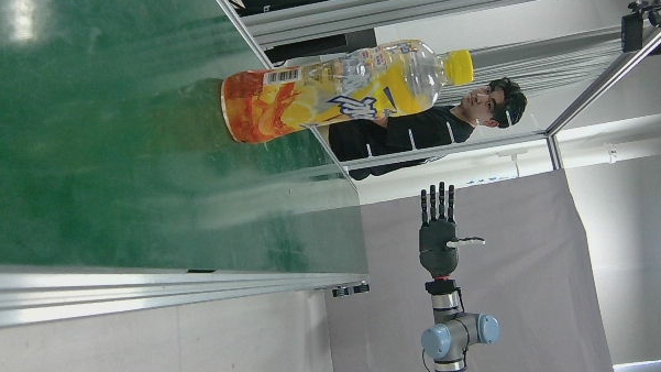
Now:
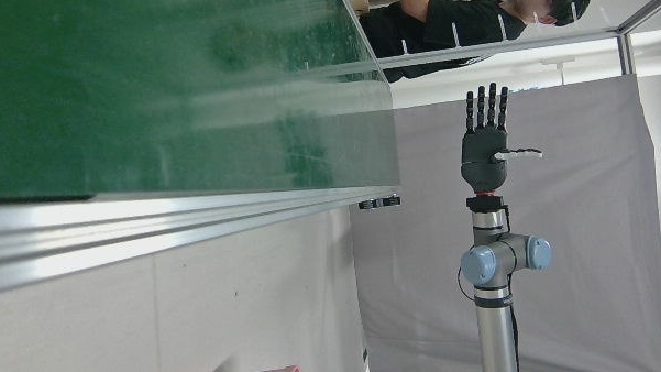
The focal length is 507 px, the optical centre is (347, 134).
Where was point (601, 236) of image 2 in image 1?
[548, 313]
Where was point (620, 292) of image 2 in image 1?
[570, 365]
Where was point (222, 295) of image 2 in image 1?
[223, 366]
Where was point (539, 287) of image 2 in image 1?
[499, 365]
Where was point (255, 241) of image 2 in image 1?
[247, 323]
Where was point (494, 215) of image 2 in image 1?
[450, 296]
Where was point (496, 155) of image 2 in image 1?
[448, 244]
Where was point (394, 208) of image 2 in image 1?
[364, 295]
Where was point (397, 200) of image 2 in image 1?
[366, 288]
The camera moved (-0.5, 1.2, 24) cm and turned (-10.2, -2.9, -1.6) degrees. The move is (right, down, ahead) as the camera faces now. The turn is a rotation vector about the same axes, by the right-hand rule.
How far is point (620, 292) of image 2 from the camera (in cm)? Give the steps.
Match in image 1: (570, 365)
Lens distortion: small
Corrected for the turn = (570, 365) rotated by (10.2, 2.9, 1.6) degrees = (581, 273)
Parallax in x = 581 − 620 = -39 px
Pixels from centre = 581 − 347 = 234 px
Depth = (focal length × move right − pixels from centre × move ahead) ÷ parallax = (507 × (-0.5) − 234 × 24) ÷ (-39) = (-253.5 − 5616) ÷ (-39) = -5869.5 ÷ (-39) = 150.5 cm
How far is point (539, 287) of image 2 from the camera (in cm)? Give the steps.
Match in image 1: (499, 365)
Lens distortion: small
Corrected for the turn = (499, 365) rotated by (10.2, 2.9, 1.6) degrees = (512, 270)
Parallax in x = 512 − 539 = -27 px
Pixels from centre = 512 − 347 = 165 px
Depth = (focal length × move right − pixels from centre × move ahead) ÷ parallax = (507 × (-0.5) − 165 × 24) ÷ (-27) = (-253.5 − 3960) ÷ (-27) = -4213.5 ÷ (-27) = 156.1 cm
